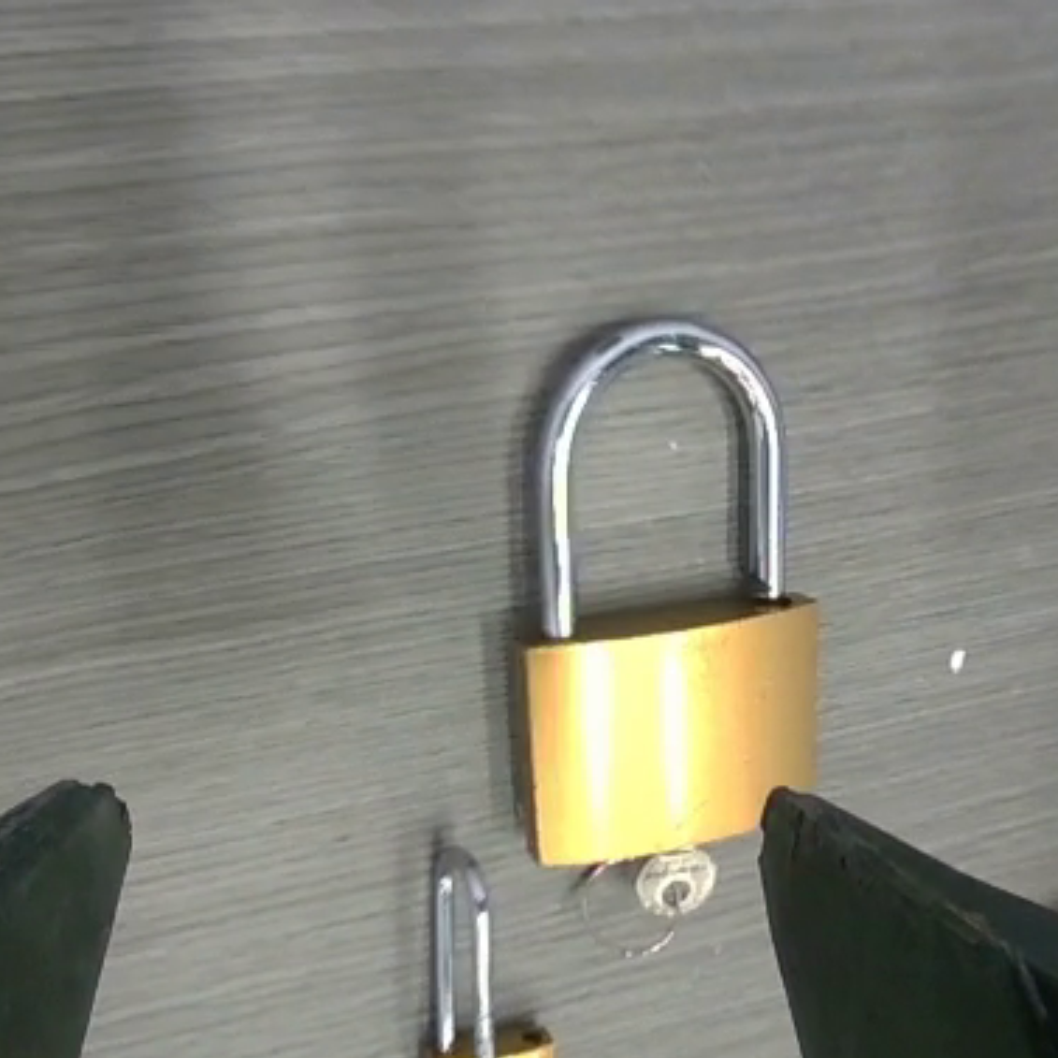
**Guess how far the padlock near x=666, y=714 is from the lens. Tell me briefly.**
I'd say 227 mm.

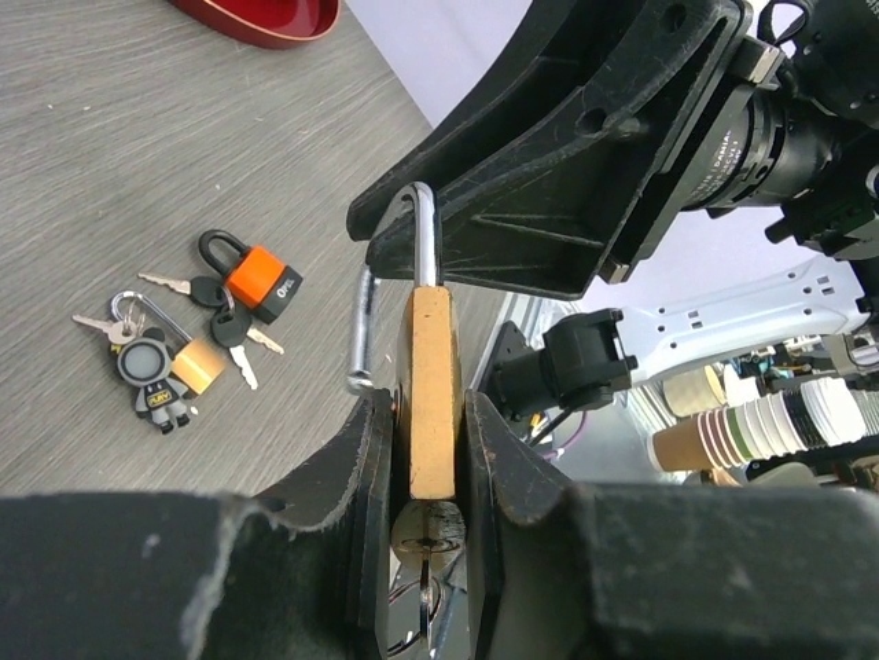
**Guess how far the padlock near x=261, y=281 is from the lens. Tell me briefly.**
I'd say 372 mm.

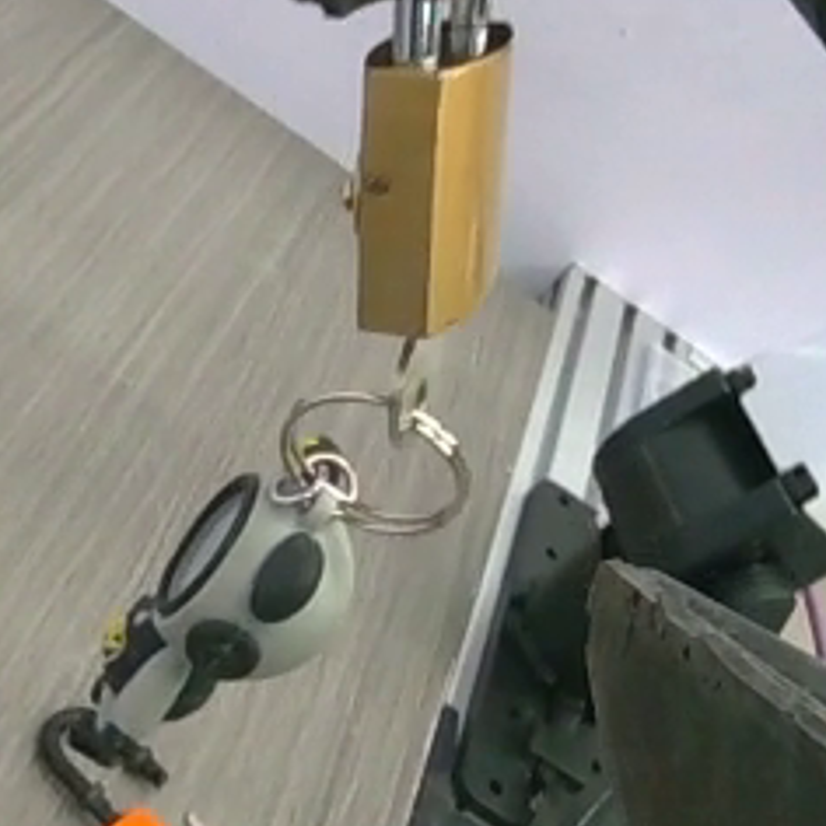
**Guess how far the brass padlock is from the lens. Tell me briefly.**
I'd say 124 mm.

